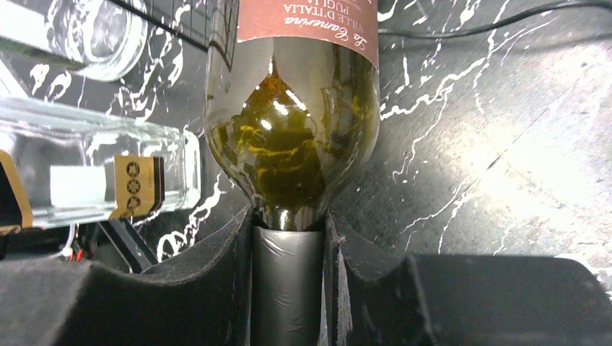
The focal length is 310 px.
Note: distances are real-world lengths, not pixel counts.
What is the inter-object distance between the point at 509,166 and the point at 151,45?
0.290m

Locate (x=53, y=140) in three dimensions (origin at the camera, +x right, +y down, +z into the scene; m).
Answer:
(-0.124, -0.018, 0.152)

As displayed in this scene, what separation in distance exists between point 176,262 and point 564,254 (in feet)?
0.618

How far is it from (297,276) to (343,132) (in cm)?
5.5

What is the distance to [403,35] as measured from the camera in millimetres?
192

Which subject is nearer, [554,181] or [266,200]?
[266,200]

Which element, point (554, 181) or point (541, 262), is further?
point (554, 181)

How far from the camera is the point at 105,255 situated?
29.1cm

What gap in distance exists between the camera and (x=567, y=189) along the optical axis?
0.162 m

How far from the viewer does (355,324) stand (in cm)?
6.7

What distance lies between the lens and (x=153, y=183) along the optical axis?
0.203 m

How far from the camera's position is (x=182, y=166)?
0.760ft

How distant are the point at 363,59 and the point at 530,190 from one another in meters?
0.124

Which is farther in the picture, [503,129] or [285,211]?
[503,129]

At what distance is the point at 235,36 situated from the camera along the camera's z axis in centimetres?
11.2

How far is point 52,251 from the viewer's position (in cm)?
28.2

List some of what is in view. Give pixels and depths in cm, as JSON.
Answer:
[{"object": "wine bottle", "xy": [292, 144], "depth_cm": 10.8}]

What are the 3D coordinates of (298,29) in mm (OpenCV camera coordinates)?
(-3, -50, 106)
